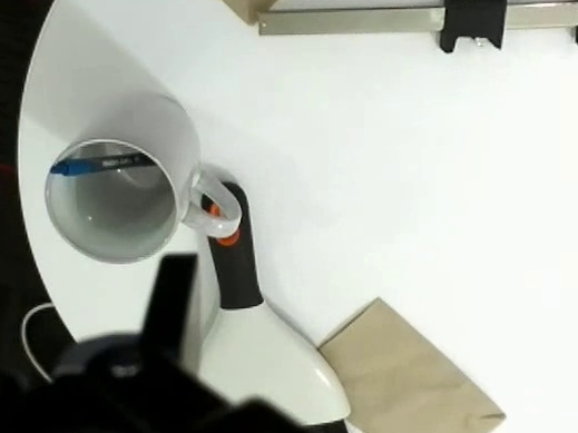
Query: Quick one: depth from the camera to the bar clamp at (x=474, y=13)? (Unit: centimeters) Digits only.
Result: 56.7
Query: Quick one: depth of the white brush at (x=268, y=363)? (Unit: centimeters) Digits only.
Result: 68.5
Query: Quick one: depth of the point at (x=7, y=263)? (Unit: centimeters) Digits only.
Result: 147.6
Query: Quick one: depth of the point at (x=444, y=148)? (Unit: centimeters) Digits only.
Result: 63.3
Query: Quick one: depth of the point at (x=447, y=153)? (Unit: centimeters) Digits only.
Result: 63.5
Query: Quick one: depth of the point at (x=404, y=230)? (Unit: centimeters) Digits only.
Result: 66.4
